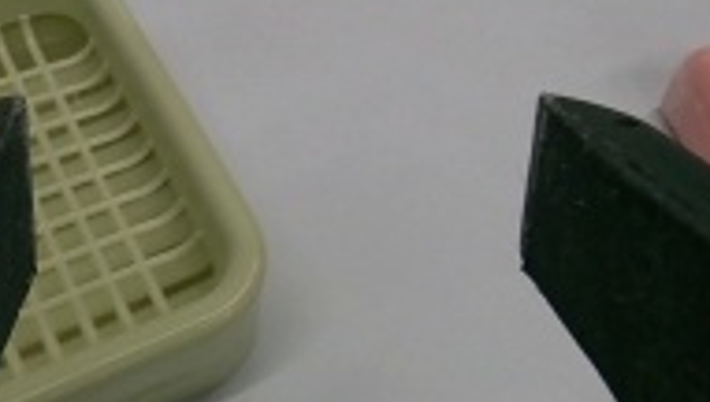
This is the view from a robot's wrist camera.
In this image, the depth of point 146,388 is roughly 17.4cm.
Between point 693,102 and point 351,31, the distance is 10.2cm.
The vector from point 113,80 to point 496,94 has a length of 12.2cm.
Point 377,50 lies at roughly 26.7cm from the camera.
The range from the camera to point 496,94 is 26.6cm.
From the viewpoint, point 351,31 is farther than point 291,388 by approximately 6.9cm.
Out of point 693,102 and point 113,80, the one further from the camera is point 693,102.
